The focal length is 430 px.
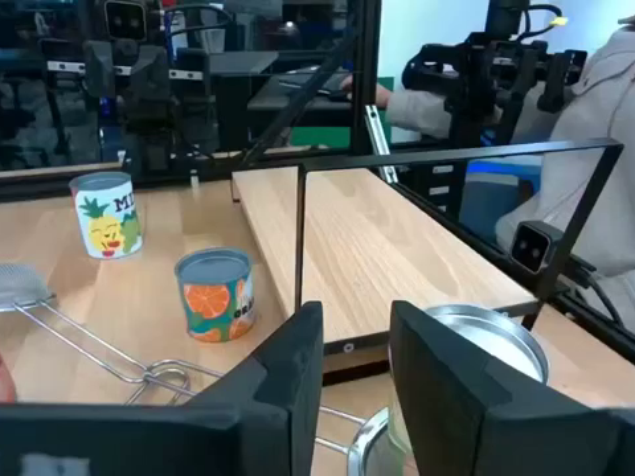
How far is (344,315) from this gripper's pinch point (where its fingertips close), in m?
0.217

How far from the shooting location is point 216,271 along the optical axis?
1.155 ft

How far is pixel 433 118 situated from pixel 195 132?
19.64 inches

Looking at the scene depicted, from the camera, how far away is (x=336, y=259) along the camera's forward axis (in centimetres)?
40.0

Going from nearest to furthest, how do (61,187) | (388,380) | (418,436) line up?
1. (418,436)
2. (388,380)
3. (61,187)

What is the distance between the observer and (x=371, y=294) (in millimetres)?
349

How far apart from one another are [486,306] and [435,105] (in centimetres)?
67.5

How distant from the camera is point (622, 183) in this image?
53.3 centimetres

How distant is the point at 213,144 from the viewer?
0.747 meters

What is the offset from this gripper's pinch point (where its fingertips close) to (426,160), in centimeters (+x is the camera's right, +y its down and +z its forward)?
(4.8, -6.1, 11.9)

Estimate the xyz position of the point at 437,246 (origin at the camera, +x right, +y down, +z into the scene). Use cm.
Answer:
(11.8, 0.8, 42.3)

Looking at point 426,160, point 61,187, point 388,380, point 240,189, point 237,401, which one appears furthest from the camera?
point 61,187

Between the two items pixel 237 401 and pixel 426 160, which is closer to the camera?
pixel 237 401

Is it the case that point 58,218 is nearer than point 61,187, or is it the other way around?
point 58,218

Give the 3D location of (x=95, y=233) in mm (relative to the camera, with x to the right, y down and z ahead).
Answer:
(-248, -5, 475)

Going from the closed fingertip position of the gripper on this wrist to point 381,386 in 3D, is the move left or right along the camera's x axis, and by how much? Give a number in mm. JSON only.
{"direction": "right", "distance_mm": 38}

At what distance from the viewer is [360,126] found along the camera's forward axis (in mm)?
790

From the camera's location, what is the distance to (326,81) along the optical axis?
0.740 meters

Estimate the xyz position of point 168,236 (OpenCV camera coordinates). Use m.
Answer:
(-0.190, -0.003, 0.543)

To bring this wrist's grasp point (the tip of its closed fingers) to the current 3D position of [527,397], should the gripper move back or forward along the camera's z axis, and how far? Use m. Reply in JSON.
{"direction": "back", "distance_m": 0.049}

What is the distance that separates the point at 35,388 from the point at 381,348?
0.842ft

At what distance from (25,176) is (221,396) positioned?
2.654 ft

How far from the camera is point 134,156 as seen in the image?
694 millimetres

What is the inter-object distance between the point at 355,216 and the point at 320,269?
4.86 inches

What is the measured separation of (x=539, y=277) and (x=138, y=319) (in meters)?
0.393

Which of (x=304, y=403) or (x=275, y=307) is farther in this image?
(x=275, y=307)

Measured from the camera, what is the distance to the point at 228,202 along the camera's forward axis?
648 millimetres
